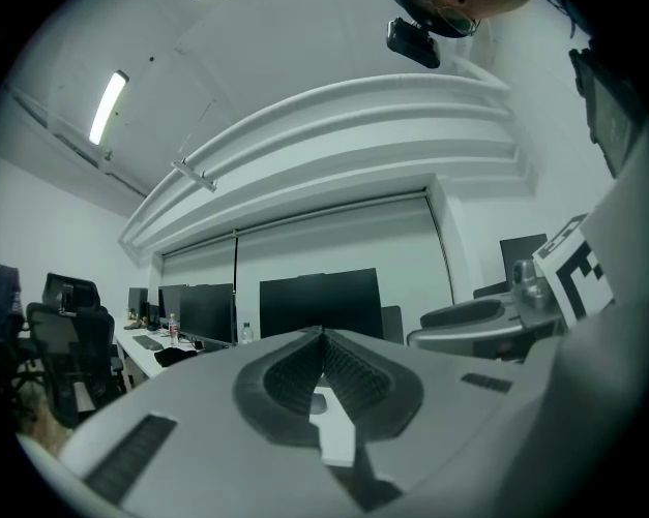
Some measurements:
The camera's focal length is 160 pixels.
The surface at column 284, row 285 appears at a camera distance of 67 cm.
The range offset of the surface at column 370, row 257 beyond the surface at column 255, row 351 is 100 cm.
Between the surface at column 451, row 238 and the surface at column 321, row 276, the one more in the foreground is the surface at column 321, row 276.
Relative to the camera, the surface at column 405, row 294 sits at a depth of 96 cm.
